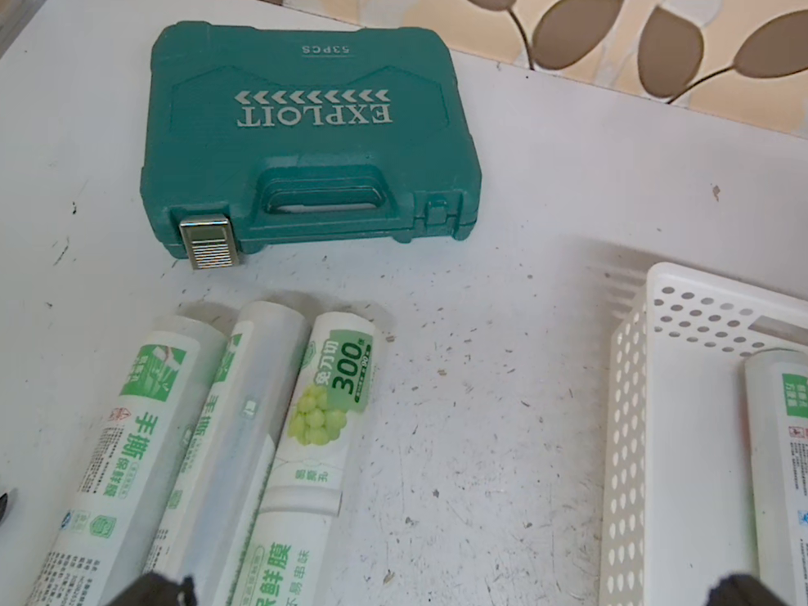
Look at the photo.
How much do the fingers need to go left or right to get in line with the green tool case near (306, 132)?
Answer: Left: 10.8 centimeters
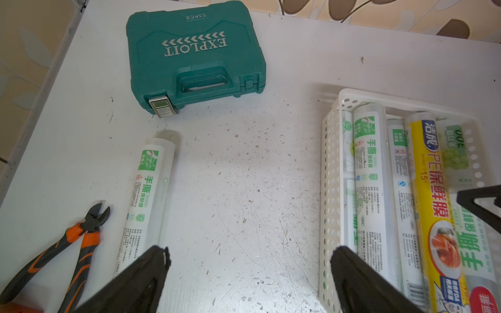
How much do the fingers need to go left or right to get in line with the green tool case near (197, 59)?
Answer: Left: 9.6 centimeters
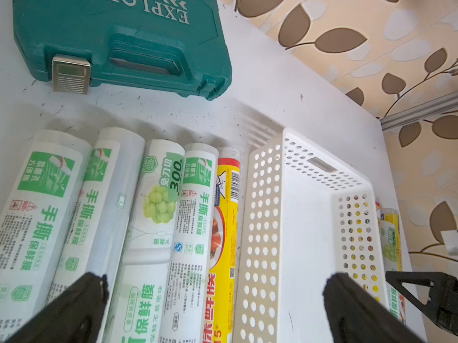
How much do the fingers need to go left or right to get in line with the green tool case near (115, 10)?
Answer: Left: 11.0 centimeters
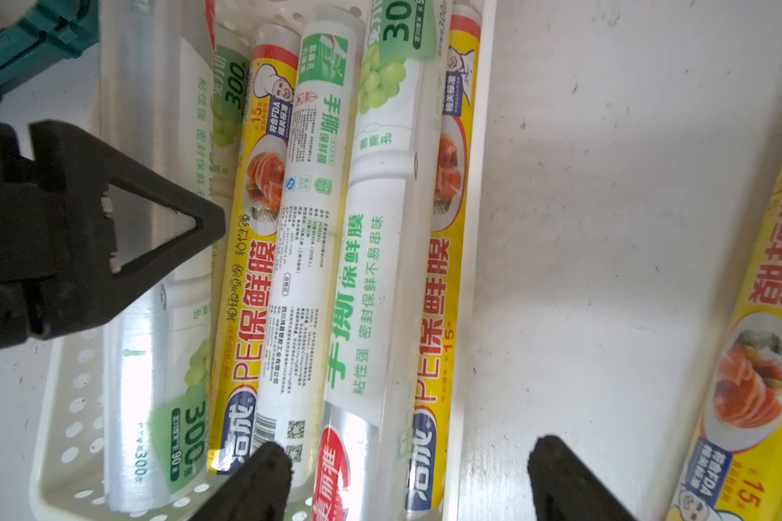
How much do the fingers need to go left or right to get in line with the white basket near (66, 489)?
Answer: Left: 21.3 centimeters
